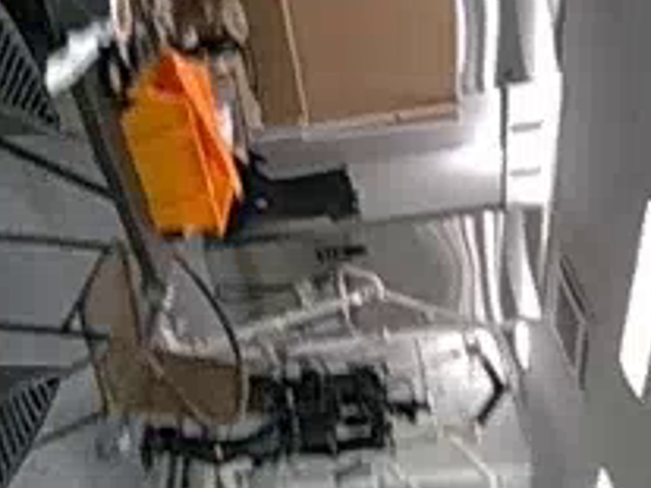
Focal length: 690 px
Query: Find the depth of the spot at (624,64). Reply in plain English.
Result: 3.96 metres.
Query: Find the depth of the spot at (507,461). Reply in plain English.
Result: 6.44 metres.
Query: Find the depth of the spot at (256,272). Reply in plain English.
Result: 5.21 metres.
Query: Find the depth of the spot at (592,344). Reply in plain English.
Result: 4.94 metres.
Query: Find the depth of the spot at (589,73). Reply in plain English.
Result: 4.45 metres.
